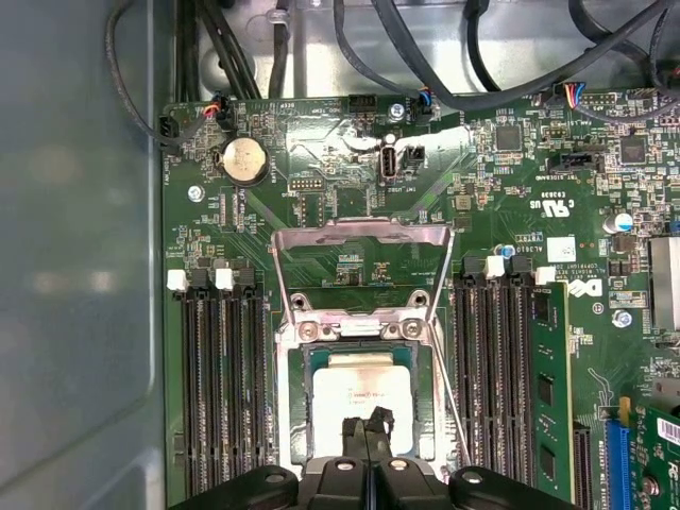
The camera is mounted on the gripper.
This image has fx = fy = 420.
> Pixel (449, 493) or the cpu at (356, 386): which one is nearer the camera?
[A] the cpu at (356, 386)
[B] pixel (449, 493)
[B]
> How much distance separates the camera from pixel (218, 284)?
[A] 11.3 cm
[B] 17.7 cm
[B]
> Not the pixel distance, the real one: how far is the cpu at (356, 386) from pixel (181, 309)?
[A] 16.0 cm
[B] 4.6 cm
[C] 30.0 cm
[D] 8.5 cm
[D]
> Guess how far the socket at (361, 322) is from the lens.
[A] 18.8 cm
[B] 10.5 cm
[A]
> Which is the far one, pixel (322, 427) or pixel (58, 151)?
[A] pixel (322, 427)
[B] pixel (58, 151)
[A]
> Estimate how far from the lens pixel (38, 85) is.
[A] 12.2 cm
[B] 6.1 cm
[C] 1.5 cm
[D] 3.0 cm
[A]
